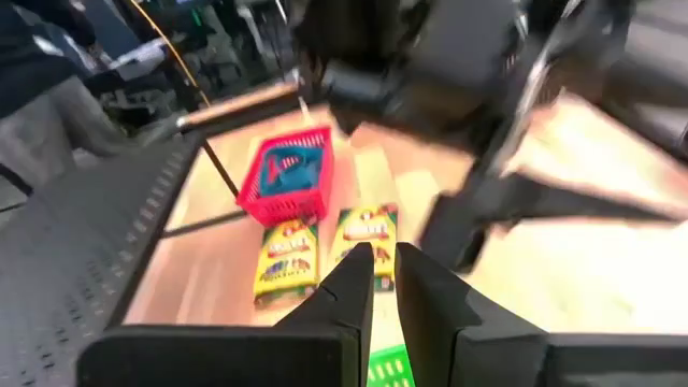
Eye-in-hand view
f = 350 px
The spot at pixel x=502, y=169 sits 134 millimetres from the camera.
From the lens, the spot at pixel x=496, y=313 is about 64 millimetres away.
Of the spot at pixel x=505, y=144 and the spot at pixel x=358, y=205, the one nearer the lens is the spot at pixel x=505, y=144.
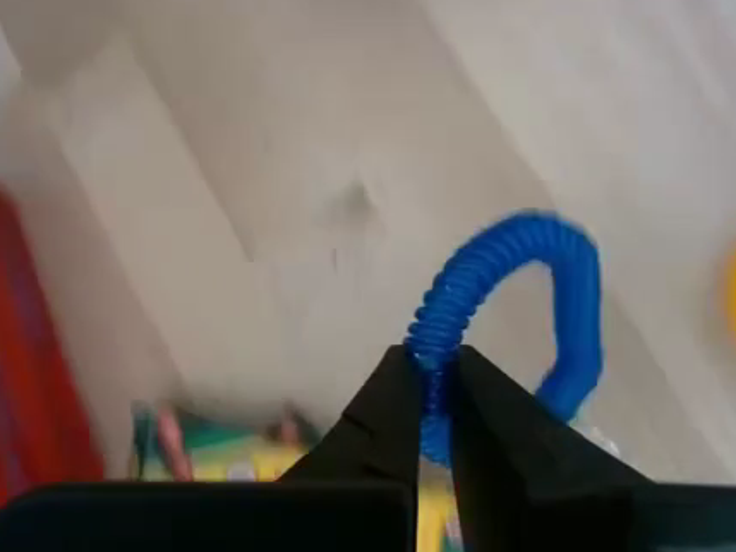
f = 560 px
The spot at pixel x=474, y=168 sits 158 millimetres from the camera.
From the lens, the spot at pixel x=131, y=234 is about 192 millimetres away.
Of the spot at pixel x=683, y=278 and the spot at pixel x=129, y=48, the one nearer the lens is the spot at pixel x=683, y=278.
